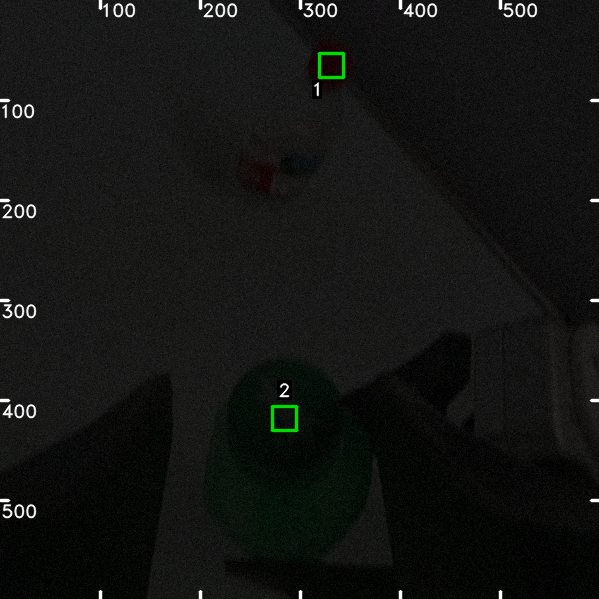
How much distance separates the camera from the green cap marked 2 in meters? 0.152 m.
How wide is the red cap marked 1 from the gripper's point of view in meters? 0.031 m.
